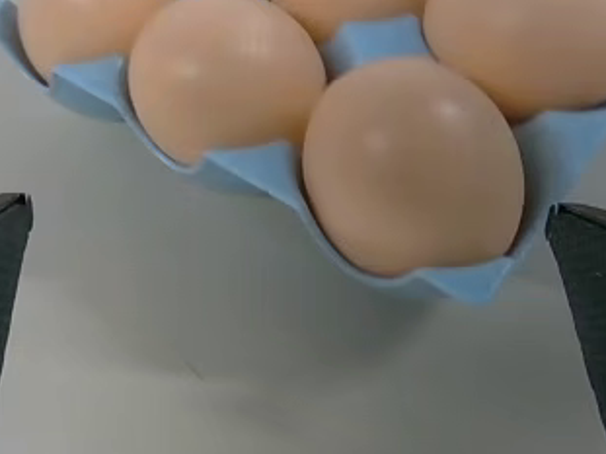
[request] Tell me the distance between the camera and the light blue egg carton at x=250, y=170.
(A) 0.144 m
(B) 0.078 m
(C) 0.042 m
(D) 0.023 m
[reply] (A) 0.144 m
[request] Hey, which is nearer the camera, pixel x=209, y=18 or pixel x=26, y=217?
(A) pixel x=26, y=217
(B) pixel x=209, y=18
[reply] (A) pixel x=26, y=217
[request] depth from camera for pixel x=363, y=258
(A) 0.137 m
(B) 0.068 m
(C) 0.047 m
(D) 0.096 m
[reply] (A) 0.137 m
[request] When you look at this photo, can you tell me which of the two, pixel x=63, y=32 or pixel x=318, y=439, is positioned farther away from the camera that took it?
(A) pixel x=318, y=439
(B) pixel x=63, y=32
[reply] (B) pixel x=63, y=32
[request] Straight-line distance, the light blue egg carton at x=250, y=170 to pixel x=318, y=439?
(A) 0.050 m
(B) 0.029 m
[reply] (A) 0.050 m
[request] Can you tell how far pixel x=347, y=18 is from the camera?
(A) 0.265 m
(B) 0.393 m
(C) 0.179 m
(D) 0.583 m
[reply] (C) 0.179 m
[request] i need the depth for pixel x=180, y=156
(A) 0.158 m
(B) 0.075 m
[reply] (A) 0.158 m
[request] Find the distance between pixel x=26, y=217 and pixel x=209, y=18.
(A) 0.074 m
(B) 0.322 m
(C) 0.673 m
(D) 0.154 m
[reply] (A) 0.074 m
